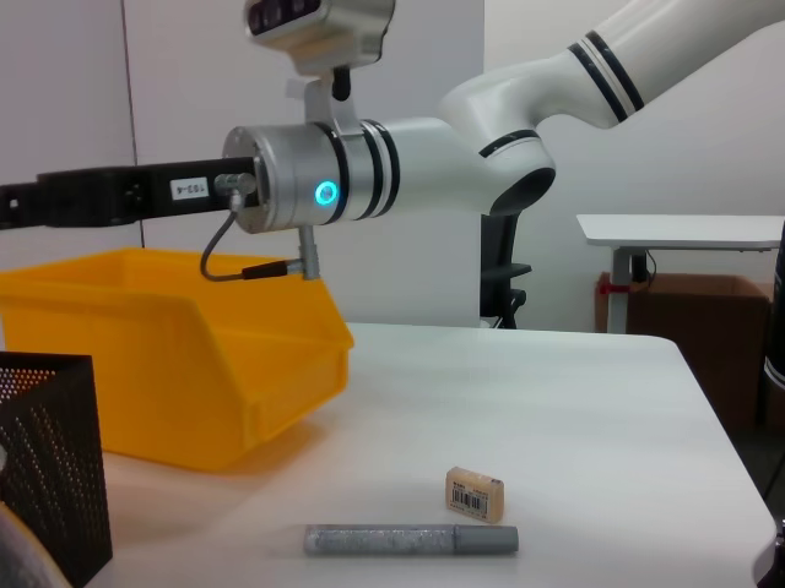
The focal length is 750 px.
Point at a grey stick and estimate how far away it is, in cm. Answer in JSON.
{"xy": [411, 539], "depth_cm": 38.5}
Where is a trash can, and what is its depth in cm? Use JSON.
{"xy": [185, 355], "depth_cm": 45.5}
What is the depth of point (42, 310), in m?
0.500
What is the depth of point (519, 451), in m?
0.511
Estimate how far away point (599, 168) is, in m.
2.628
